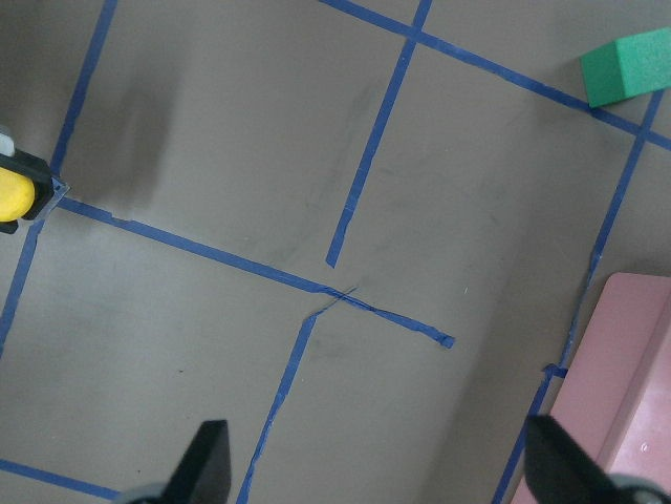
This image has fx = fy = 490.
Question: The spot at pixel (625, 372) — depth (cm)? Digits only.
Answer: 39.0

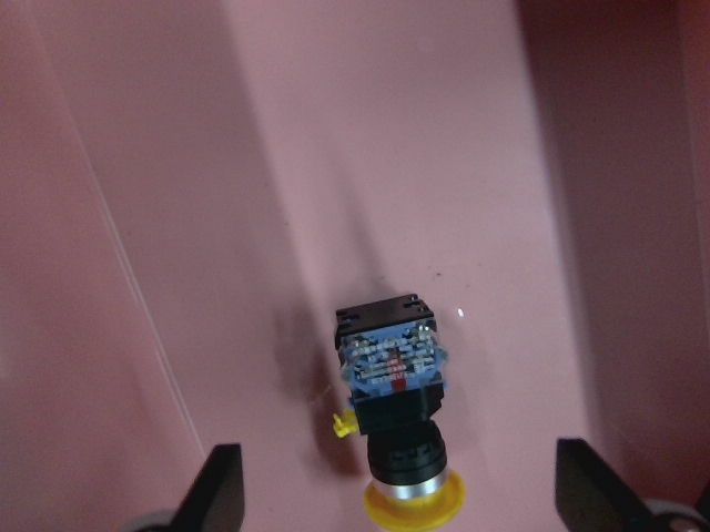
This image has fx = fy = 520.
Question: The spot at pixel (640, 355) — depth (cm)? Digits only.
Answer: 21.3

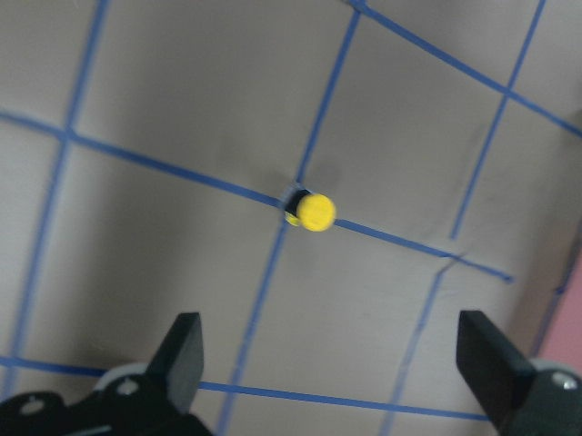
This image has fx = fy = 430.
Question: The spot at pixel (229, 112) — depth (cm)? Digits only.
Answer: 45.6

